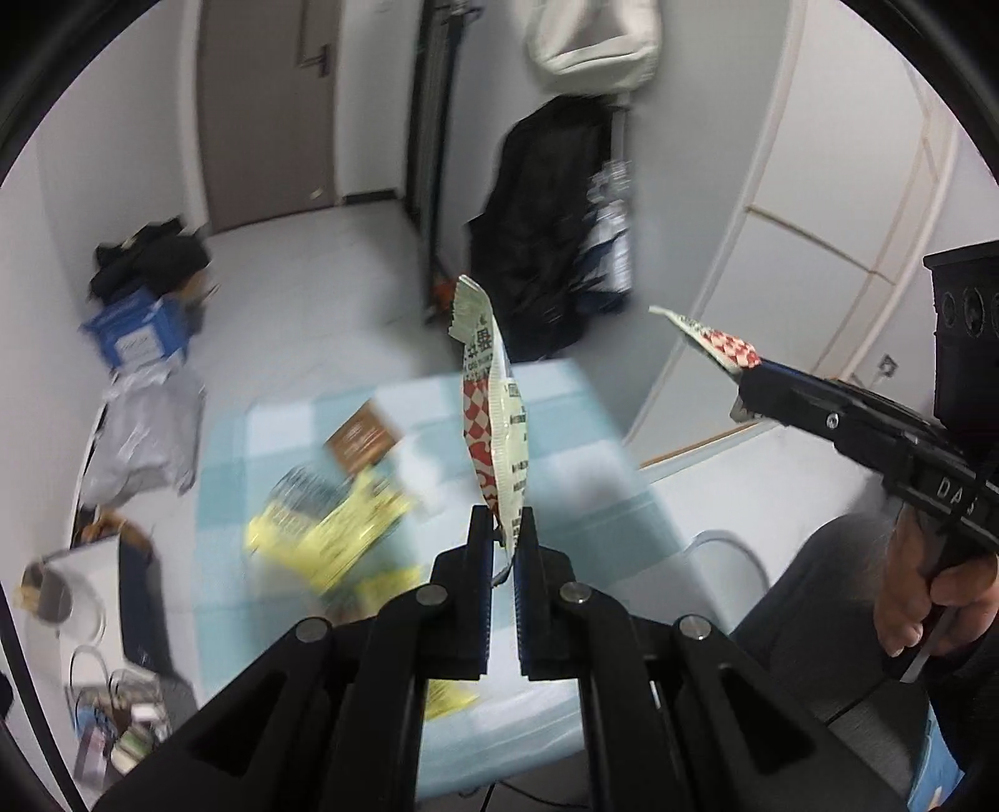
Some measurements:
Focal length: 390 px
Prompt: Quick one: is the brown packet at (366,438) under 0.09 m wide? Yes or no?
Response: Yes

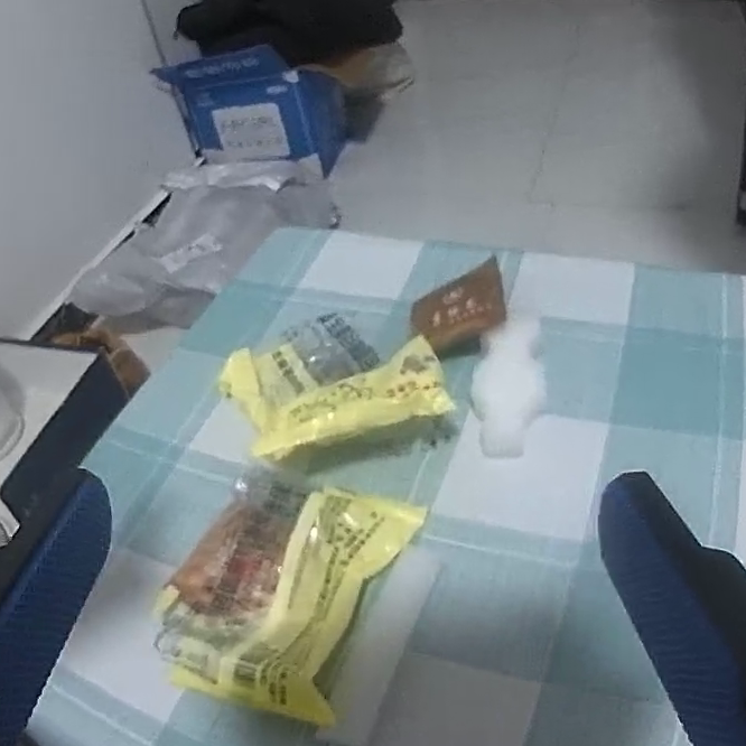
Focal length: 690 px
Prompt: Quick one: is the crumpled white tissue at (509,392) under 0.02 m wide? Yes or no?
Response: No

